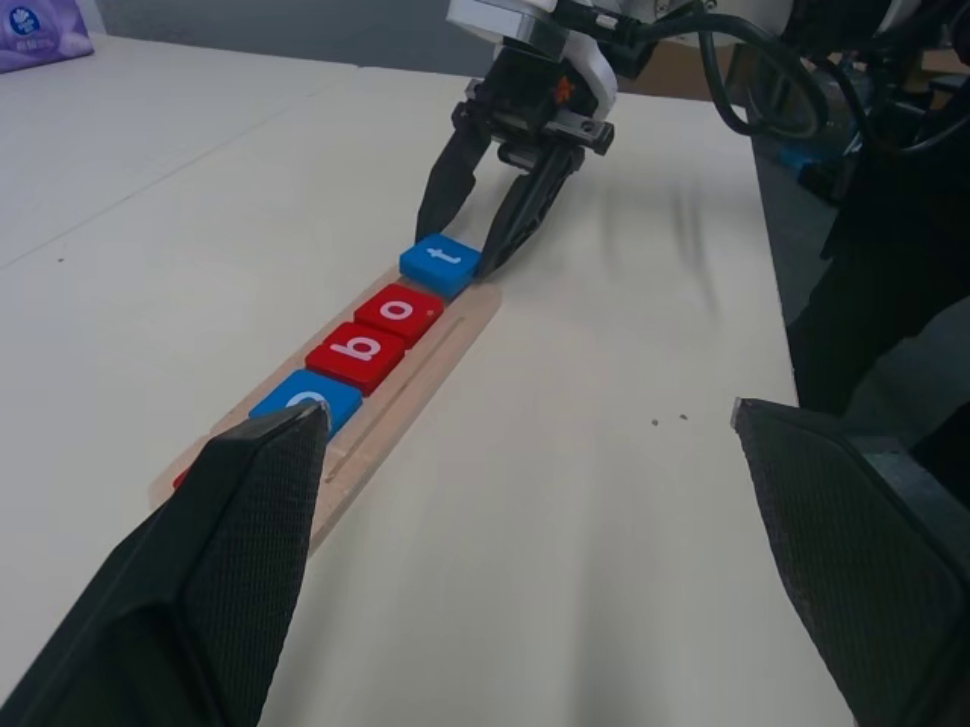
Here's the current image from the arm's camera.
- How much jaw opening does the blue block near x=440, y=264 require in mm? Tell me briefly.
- 34 millimeters or so.
